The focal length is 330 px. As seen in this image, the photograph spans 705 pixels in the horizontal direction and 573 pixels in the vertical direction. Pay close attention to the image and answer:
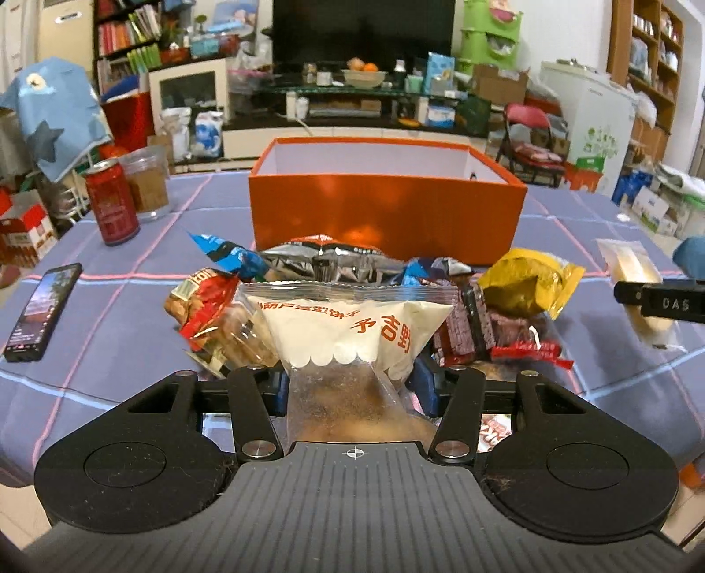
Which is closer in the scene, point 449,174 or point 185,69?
point 449,174

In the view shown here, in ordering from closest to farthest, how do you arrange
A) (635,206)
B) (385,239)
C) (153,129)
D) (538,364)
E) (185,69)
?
(538,364), (385,239), (185,69), (153,129), (635,206)

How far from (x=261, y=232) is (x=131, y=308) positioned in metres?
0.165

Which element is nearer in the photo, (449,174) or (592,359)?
(592,359)

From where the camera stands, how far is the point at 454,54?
174.6 centimetres

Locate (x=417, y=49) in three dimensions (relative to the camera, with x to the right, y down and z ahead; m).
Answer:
(0.321, -1.258, 1.492)

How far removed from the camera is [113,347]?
243mm

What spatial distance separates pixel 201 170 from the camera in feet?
5.105

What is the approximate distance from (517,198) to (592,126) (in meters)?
1.871

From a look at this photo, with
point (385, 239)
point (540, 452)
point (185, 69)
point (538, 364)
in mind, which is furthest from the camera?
point (185, 69)

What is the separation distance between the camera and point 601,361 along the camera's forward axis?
259 mm

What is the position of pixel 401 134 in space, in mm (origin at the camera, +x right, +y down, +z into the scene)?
(209, -702, 1525)

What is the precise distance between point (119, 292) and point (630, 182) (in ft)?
8.730

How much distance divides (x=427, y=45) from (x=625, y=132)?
1.405 m

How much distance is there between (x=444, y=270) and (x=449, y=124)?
4.948 ft

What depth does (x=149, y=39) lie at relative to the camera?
1.304m

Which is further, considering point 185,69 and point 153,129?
point 153,129

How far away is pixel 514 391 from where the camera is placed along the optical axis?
8.9 centimetres

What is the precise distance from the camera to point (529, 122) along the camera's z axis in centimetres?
138.3

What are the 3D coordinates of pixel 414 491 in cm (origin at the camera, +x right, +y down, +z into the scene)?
(1.0, 4.0, 5.1)

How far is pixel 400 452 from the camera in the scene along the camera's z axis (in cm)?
6.2

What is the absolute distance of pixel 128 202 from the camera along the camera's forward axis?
0.377 m

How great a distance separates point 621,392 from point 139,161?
0.662 meters
